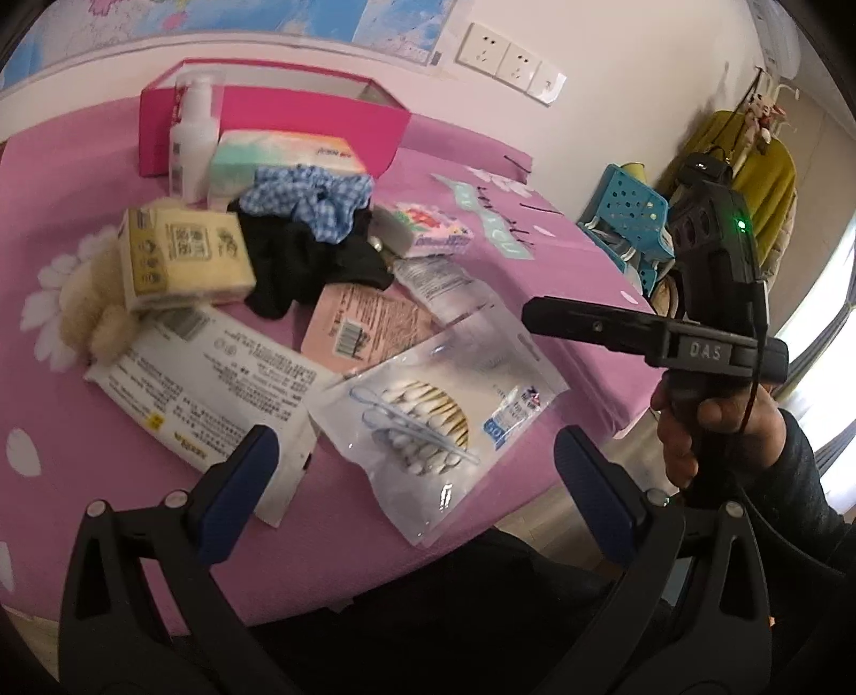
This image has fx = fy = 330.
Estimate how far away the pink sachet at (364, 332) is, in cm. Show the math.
Physical size ~ 6.5 cm
Edge pixels: (309, 321), (418, 344)
Apparent size = sqrt((418 - 309)**2 + (344 - 321)**2) = 111 px
Depth = focal length * physical size / apparent size = 330 * 6.5 / 111 = 19.3 cm
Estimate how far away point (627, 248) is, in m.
0.782
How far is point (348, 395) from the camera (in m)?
0.154
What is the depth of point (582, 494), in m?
0.082
